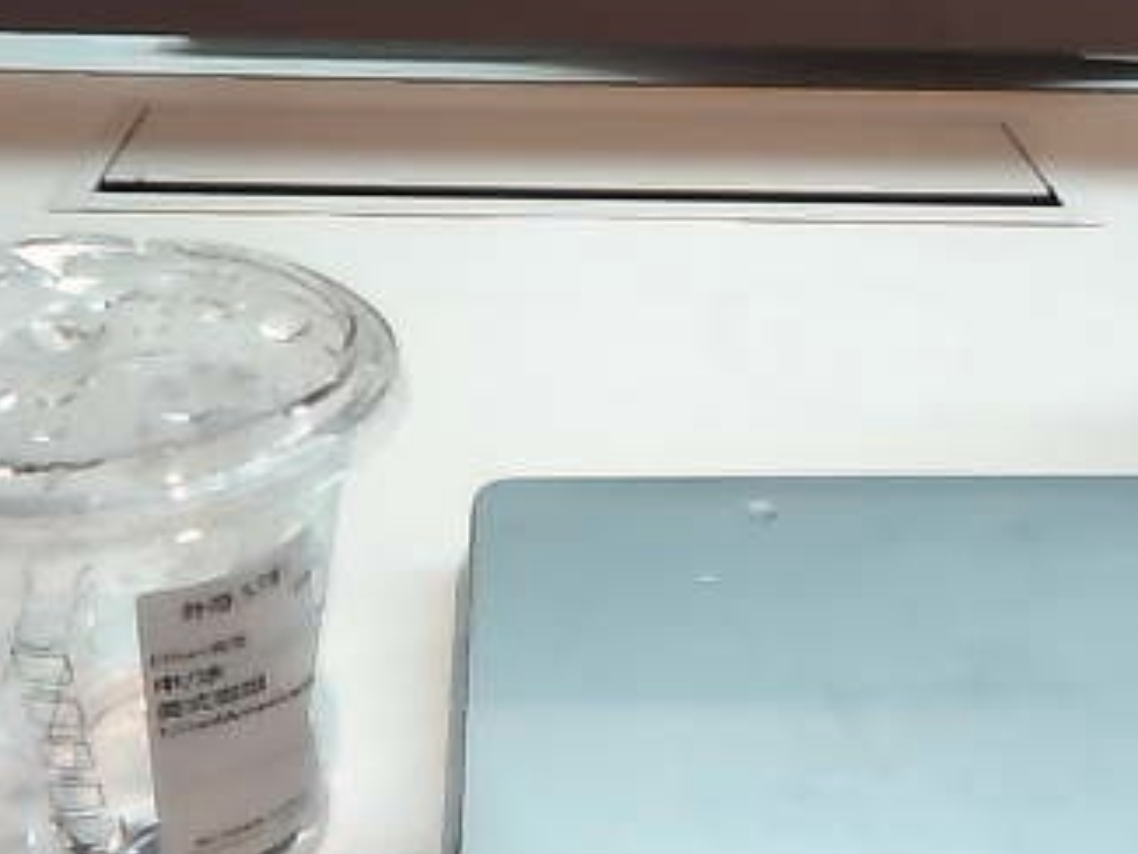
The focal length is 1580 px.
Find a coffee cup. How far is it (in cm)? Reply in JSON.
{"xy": [127, 568], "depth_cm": 24.8}
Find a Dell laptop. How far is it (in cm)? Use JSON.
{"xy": [1108, 768], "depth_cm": 31.5}
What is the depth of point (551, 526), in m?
0.383
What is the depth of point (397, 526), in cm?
41.7
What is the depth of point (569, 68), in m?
0.734
